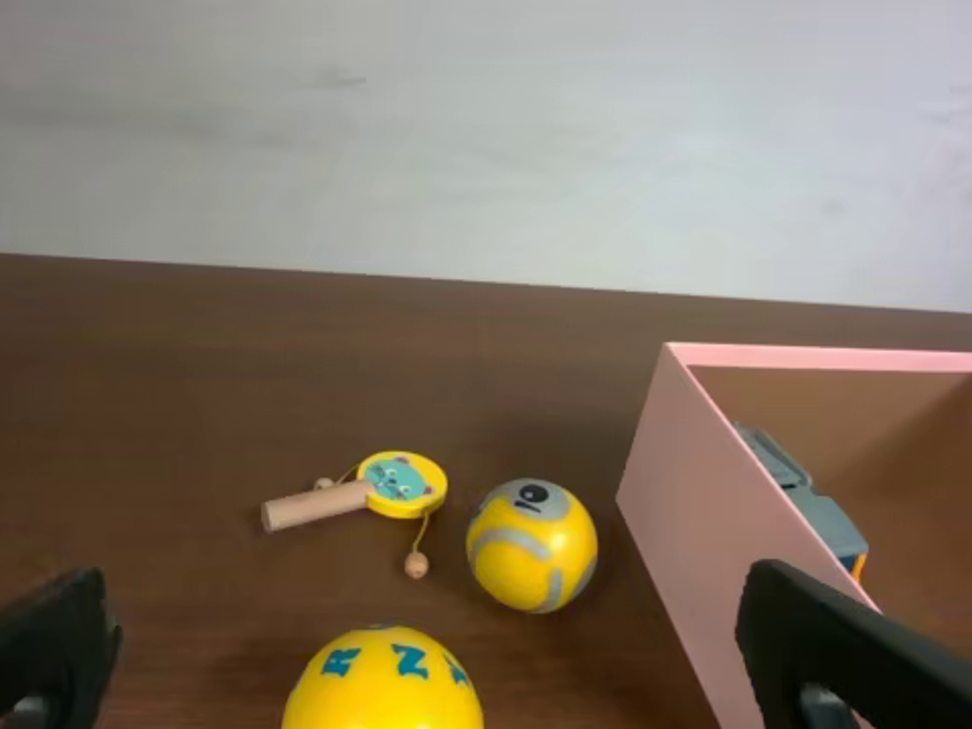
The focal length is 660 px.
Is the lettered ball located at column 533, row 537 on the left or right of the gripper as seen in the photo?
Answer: right
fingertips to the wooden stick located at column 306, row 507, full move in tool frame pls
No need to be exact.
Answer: left: 6 cm; down: 14 cm; forward: 19 cm
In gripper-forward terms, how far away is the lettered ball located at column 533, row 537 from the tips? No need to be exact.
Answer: 14 cm
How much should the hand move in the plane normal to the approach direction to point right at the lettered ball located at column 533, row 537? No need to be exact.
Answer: right: 4 cm; down: 11 cm
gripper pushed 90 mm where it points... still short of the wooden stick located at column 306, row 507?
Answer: yes
